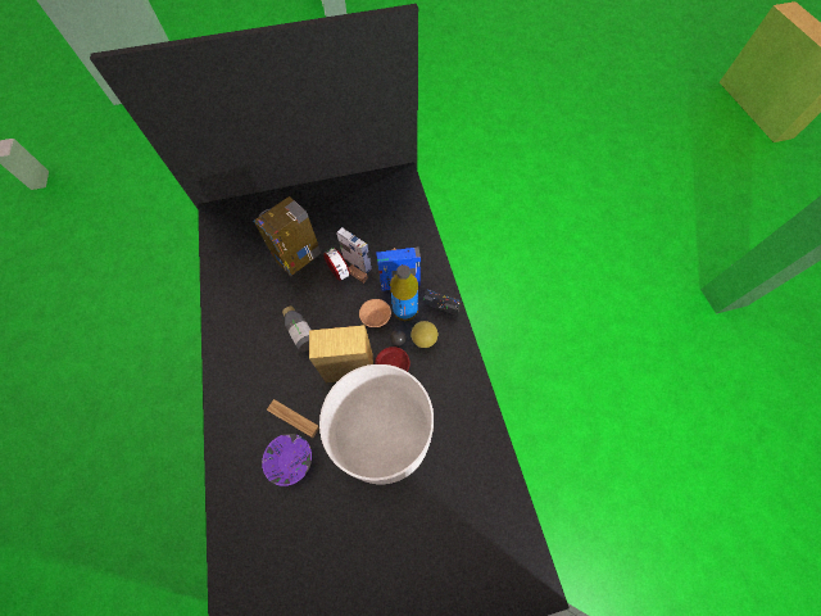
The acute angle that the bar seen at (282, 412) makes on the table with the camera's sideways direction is 29°.
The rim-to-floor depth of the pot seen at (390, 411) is 6 inches.
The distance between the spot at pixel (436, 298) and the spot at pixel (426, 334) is 4 inches.
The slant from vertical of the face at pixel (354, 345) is 90°.
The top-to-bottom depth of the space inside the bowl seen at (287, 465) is 1 inch.
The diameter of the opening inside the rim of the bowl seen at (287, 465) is 4 inches.
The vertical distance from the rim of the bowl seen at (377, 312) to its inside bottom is 1 inch.
